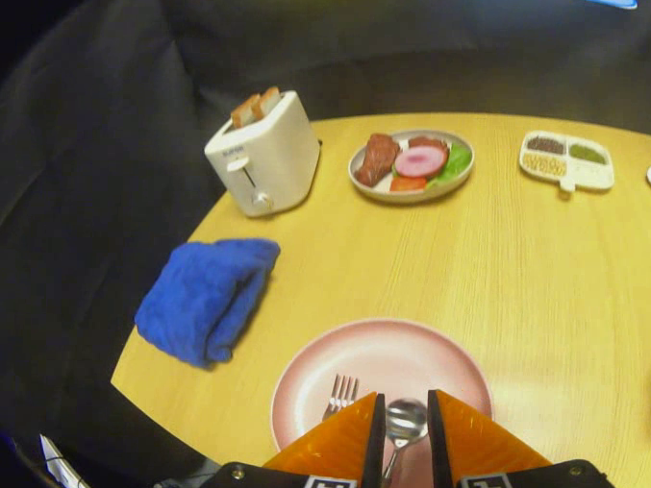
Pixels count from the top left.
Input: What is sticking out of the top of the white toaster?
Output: Slices of bread
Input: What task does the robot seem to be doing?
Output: It seems to be picking up or placing cutlery at the pink plate.
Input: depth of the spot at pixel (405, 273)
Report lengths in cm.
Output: 36
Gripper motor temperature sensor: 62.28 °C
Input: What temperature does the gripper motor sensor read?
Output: 62.28 °C
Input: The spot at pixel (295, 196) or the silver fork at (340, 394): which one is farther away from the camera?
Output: spot at pixel (295, 196)
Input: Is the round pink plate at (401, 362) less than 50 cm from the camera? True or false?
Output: true
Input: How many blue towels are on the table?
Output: There is one blue towel on the table.
